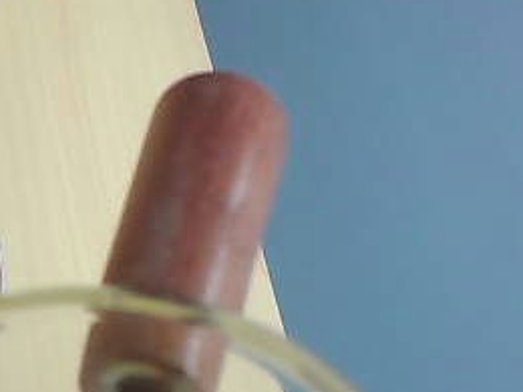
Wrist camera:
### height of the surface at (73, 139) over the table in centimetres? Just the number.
0.0

